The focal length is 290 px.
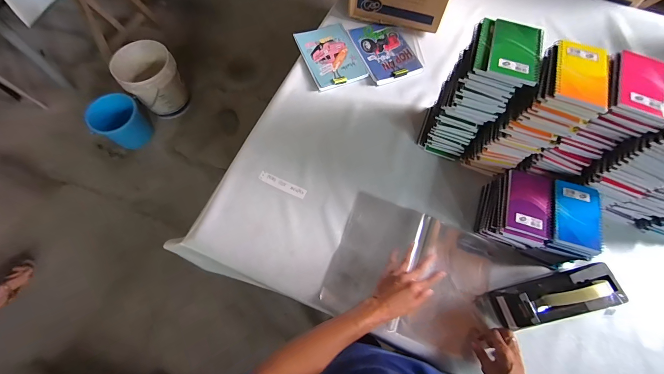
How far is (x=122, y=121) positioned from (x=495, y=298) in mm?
1892

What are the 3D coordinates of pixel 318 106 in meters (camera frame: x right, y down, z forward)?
(-0.035, -0.220, 0.792)

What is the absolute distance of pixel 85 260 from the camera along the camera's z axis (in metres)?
1.513

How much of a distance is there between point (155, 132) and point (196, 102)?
1.041 ft

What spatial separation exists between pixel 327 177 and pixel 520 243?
0.439m

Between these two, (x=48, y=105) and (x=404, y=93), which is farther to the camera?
(x=48, y=105)

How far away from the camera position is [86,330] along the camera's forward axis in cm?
133.5

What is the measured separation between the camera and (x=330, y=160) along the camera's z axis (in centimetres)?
73.2

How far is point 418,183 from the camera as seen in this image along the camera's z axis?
0.707 metres

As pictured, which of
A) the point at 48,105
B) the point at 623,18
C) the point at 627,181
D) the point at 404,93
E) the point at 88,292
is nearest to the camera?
the point at 627,181

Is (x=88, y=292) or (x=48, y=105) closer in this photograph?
(x=88, y=292)

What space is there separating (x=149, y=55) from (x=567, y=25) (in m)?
2.059

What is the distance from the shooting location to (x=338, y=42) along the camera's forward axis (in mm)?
881

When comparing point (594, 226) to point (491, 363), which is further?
point (594, 226)

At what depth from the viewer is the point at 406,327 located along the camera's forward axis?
0.588m

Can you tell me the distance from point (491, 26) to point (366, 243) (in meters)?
0.490

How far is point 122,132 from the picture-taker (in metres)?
1.632

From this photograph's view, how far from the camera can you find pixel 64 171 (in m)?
1.703

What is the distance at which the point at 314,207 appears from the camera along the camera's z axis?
687 millimetres

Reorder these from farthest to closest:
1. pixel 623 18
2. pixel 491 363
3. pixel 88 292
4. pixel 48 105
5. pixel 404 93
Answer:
1. pixel 48 105
2. pixel 88 292
3. pixel 623 18
4. pixel 404 93
5. pixel 491 363

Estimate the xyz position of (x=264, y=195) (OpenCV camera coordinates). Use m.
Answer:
(-0.160, 0.019, 0.693)

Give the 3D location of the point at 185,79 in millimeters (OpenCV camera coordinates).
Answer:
(-1213, -891, 2412)

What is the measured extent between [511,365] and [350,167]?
19.39 inches
